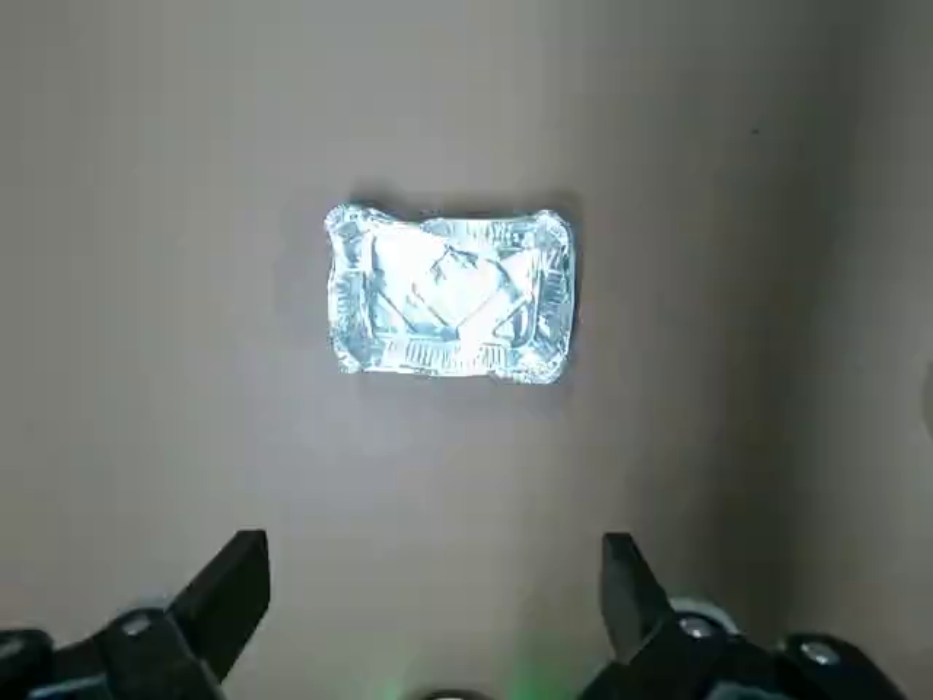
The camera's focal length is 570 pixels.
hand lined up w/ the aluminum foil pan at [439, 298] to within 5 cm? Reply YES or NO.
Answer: NO
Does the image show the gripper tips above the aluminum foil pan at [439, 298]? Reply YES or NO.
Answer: NO
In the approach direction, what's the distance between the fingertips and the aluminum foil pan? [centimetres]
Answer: roughly 40.2 cm
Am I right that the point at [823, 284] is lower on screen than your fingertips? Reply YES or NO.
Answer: NO
